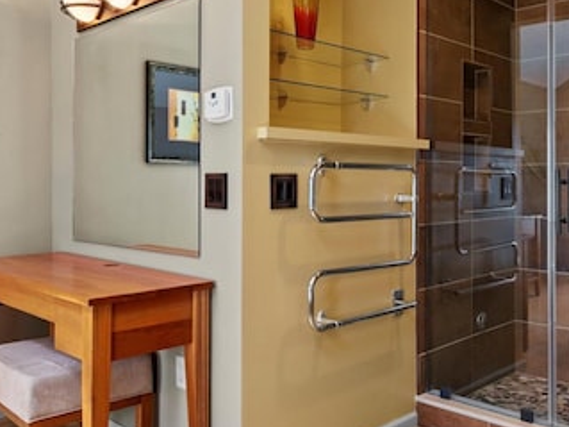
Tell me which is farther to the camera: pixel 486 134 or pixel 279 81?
pixel 486 134

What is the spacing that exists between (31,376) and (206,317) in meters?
0.62

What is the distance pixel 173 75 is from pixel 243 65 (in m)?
0.47

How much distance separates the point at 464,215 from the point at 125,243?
5.56ft

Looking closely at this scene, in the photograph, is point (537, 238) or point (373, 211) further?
point (537, 238)

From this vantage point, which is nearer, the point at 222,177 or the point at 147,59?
the point at 222,177

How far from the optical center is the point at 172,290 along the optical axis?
216 centimetres

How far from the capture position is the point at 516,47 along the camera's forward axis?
3.23 meters

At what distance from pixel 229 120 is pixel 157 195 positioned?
59cm

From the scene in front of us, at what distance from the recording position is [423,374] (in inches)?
115

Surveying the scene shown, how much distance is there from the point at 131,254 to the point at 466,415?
163 centimetres

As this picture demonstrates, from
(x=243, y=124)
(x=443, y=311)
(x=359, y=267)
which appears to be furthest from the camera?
(x=443, y=311)

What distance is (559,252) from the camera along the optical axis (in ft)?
10.4

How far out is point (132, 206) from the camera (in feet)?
8.95

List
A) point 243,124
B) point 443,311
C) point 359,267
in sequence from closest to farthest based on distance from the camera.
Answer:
point 243,124, point 359,267, point 443,311

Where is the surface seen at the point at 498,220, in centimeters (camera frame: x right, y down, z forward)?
(117, 4, 327)

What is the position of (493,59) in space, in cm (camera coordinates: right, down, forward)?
(114, -84, 322)

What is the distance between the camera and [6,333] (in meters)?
3.13

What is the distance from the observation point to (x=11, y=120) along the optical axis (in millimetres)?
3102

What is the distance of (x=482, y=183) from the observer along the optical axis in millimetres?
3213

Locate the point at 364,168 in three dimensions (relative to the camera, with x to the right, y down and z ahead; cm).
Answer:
(33, -18, 248)

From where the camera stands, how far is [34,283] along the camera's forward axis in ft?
7.38

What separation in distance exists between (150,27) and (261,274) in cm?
117
